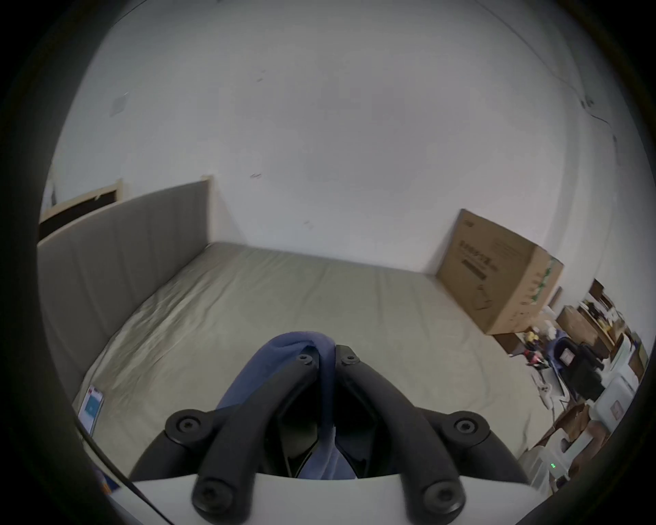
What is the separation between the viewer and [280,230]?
3.495 feet

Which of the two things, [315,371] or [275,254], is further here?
[275,254]

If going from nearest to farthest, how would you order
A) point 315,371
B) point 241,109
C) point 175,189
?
point 315,371 → point 175,189 → point 241,109

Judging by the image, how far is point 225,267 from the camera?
32.19 inches

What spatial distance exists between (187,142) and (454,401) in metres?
1.68

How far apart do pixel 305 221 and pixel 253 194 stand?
32.7 cm

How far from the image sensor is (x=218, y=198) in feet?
3.13

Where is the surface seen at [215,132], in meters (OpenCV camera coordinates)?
(-0.615, -0.714, 0.781)

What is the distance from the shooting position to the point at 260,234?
1068 millimetres

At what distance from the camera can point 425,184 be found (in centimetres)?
96.5

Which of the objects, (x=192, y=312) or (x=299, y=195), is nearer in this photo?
(x=192, y=312)

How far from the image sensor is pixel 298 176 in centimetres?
93.7

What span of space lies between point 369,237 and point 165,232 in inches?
40.45

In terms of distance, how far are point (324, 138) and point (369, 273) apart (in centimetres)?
75.3

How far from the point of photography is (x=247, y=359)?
0.45 metres

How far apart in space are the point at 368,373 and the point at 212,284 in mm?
778

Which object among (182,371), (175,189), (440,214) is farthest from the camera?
(440,214)

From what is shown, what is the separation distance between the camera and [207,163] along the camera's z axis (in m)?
0.86

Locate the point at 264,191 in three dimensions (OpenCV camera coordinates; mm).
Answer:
(-344, -384, 962)

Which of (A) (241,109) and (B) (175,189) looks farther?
(A) (241,109)

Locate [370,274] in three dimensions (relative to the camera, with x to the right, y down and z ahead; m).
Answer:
(0.225, 0.064, 1.030)

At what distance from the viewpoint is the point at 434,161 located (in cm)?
90.0

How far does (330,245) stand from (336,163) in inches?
18.07
